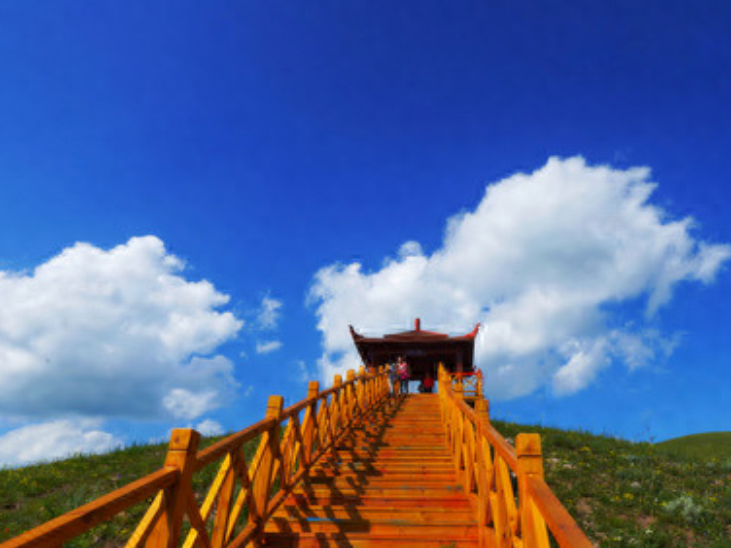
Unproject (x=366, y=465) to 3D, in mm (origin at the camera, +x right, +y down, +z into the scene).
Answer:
(144, 3349, 9060)

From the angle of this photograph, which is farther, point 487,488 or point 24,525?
point 24,525

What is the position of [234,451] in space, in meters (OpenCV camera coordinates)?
(-1.12, 1.71, 5.10)

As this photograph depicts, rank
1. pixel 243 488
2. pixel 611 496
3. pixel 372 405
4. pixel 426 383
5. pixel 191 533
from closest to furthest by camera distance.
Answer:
pixel 191 533 < pixel 243 488 < pixel 611 496 < pixel 372 405 < pixel 426 383

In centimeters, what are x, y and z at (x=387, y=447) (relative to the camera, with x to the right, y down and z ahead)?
(58, 356, 1051)

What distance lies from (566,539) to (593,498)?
24.2 feet

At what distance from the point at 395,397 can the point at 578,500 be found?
10.7 meters

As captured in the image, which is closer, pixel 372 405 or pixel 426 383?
pixel 372 405

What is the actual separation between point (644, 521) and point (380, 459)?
4.37 meters

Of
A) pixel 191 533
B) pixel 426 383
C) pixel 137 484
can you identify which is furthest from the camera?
pixel 426 383

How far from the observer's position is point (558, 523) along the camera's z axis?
8.49ft

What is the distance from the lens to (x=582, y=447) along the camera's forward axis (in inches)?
466

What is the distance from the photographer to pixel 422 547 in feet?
18.0

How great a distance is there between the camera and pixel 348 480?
7.92 m

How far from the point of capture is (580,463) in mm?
10595

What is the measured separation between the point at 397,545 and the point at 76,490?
752cm

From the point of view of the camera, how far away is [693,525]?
7.48 metres

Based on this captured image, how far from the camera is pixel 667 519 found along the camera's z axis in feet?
25.3

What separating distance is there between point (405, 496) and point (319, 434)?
9.40ft

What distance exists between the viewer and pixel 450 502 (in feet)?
21.8

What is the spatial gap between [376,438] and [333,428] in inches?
56.9

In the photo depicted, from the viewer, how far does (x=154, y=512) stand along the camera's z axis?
389 centimetres

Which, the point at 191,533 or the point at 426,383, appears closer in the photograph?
the point at 191,533
